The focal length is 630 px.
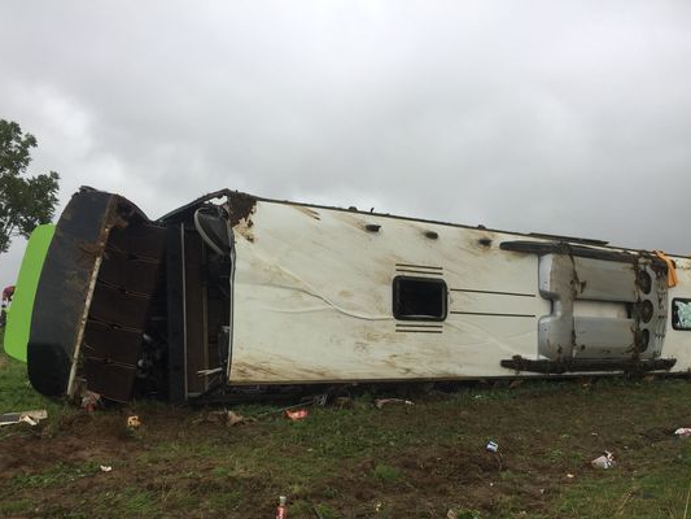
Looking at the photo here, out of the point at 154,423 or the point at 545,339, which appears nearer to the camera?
the point at 154,423

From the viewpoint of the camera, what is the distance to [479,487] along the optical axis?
4452mm

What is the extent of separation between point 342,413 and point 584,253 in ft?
14.5

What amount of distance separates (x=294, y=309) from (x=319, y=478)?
2.43 meters

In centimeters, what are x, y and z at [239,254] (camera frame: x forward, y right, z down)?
(625, -105, -4)

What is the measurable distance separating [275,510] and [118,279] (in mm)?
3325

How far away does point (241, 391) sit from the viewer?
674cm

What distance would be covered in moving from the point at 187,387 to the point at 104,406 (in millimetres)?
861

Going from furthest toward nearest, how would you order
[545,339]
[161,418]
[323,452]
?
1. [545,339]
2. [161,418]
3. [323,452]

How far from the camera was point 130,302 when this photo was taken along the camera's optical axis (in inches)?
246

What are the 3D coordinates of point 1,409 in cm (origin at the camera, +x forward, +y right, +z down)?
(662, -357, 156)

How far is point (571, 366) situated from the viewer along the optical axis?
848 cm

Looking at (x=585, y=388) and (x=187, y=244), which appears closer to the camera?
(x=187, y=244)

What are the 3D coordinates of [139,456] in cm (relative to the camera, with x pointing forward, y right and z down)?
(486, -157, 150)

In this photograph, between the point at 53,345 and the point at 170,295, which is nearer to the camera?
the point at 53,345

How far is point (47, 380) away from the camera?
18.7 ft

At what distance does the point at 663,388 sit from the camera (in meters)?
9.06

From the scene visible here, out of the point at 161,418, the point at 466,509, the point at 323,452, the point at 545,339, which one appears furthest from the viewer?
the point at 545,339

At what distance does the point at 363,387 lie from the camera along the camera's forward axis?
23.6 ft

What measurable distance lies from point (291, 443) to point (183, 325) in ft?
6.64

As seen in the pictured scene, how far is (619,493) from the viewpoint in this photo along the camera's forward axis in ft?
14.2

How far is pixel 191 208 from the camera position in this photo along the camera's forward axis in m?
6.81

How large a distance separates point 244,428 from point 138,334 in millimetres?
1440
